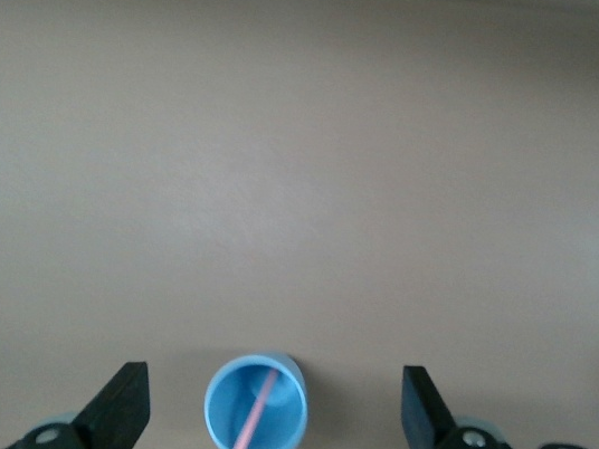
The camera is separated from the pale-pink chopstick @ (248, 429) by 330 mm.
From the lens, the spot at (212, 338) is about 448 mm away.
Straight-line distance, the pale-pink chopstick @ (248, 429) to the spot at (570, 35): 512 mm.
